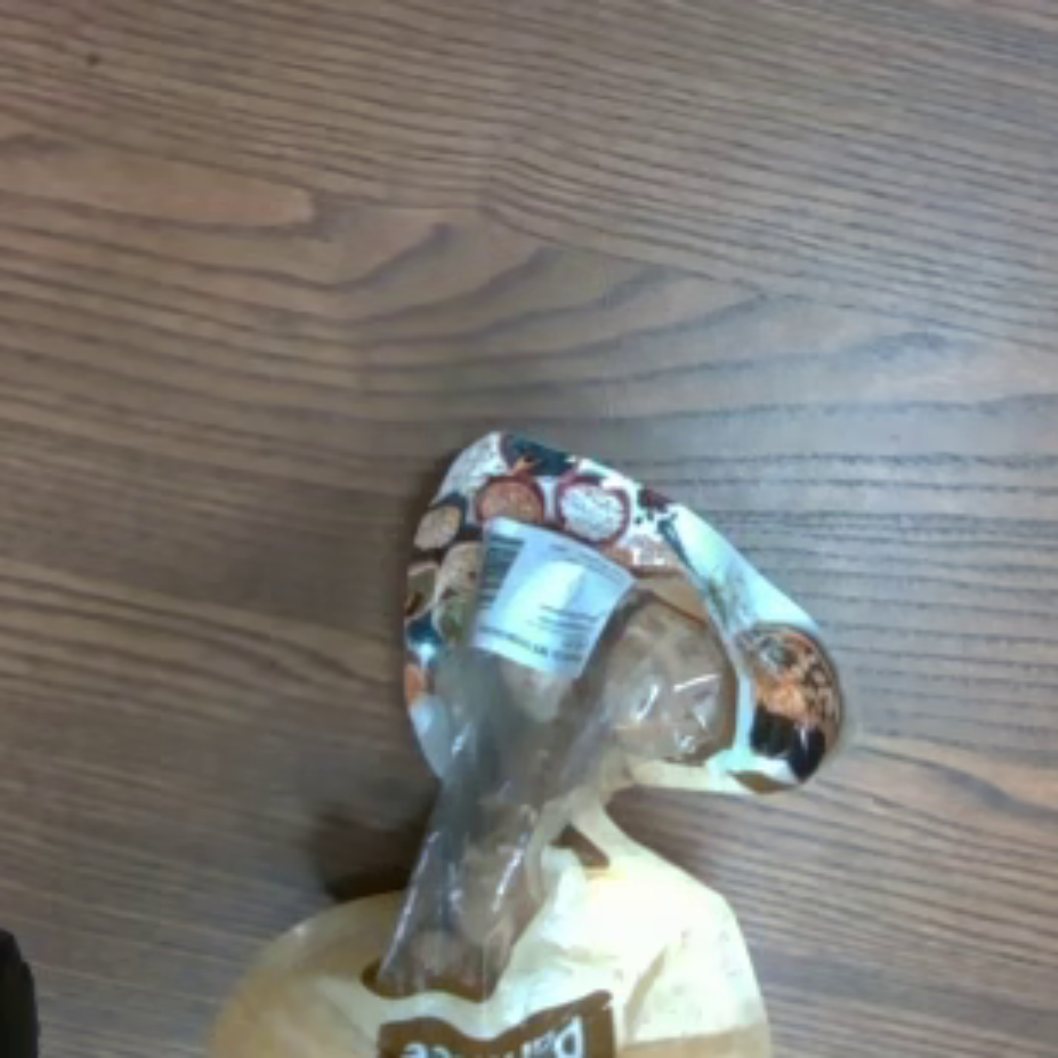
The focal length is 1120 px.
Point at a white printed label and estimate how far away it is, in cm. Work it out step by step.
Pixel: (549, 594)
Opposite edges: (518, 663), (566, 538)
Apparent size = sqrt((566 - 518)^2 + (663 - 538)^2) = 134 px
Real size ≈ 3.6 cm
Depth = focal length * real size / apparent size = 1120 * 3.6 / 134 = 30.1 cm
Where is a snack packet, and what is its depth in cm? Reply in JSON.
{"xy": [498, 1028], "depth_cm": 29.1}
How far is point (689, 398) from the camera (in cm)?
32.6
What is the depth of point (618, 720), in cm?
28.5
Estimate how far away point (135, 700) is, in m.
0.331
